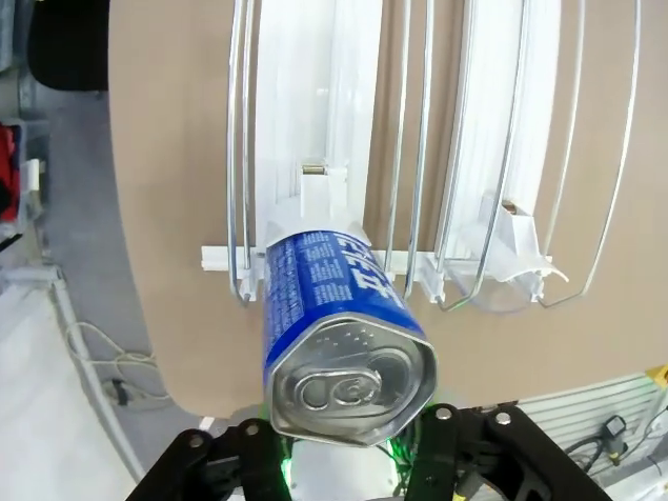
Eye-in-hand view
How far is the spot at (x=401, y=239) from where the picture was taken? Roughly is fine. 24 centimeters
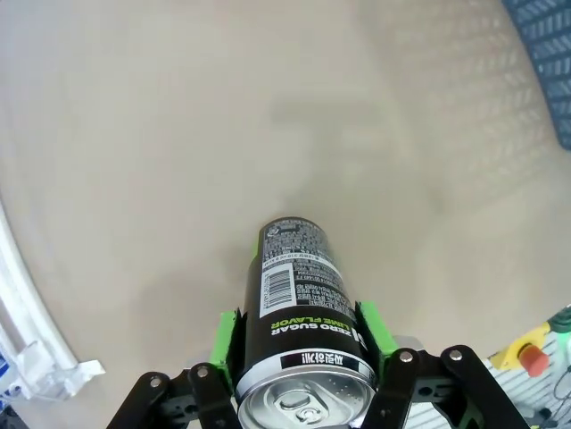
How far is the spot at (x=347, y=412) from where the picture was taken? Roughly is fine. 10 centimeters
